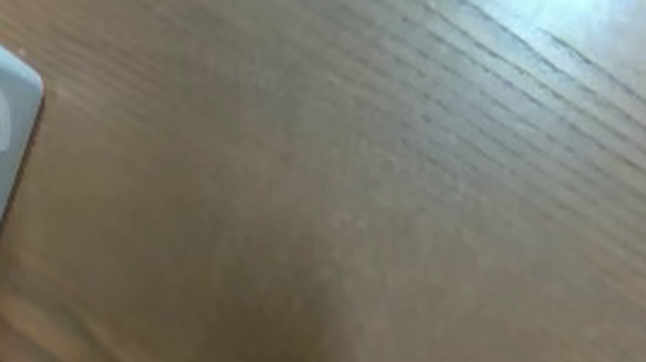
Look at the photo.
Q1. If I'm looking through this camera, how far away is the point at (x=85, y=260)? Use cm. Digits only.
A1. 30.9

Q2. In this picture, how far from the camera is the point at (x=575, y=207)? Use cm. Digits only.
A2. 30.1

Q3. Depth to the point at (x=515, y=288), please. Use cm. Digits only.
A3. 30.0

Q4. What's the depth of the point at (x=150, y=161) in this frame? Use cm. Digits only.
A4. 31.0

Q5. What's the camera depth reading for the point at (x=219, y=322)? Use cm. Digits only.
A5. 30.5

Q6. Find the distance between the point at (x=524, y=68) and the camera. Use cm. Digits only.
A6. 30.5

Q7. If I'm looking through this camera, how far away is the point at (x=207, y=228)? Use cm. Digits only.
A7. 30.7

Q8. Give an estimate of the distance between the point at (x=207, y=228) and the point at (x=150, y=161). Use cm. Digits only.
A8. 3.6

